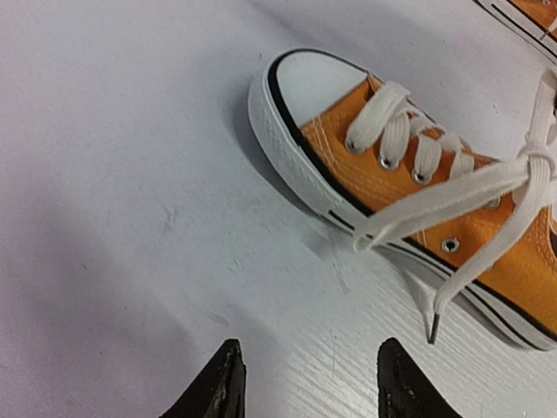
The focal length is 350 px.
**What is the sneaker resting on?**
The sneaker is resting on a plain, light-coloured surface.

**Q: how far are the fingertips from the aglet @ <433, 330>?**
0.103 m

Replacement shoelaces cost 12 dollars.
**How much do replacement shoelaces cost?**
Replacement shoelaces cost 12 dollars.

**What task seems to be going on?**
The gripper seems to be about to handle the shoe or its laces.

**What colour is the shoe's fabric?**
Orange.

